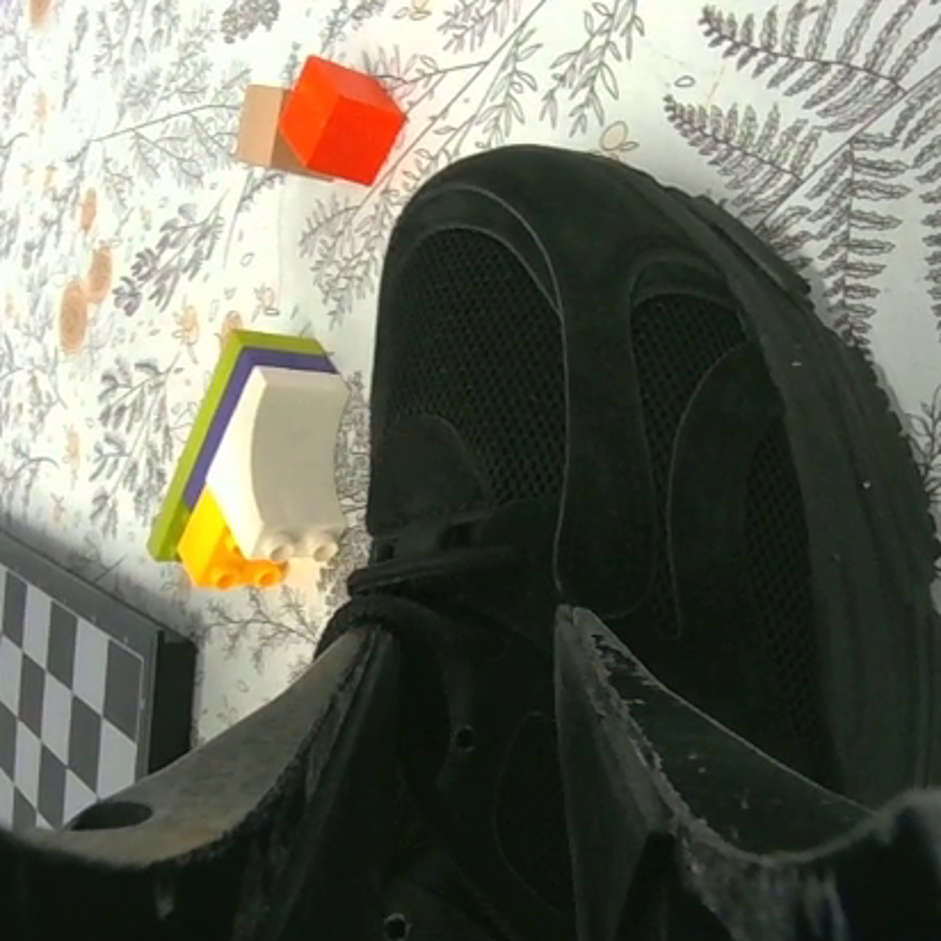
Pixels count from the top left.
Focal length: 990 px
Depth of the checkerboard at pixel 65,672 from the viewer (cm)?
45.5cm.
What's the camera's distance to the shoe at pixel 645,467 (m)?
0.165m.
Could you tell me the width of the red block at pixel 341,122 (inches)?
1.3in.
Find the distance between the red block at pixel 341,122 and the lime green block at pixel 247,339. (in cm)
7.3cm.
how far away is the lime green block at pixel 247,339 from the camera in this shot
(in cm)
31.6cm.
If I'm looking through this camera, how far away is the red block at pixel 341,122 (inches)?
11.6in.
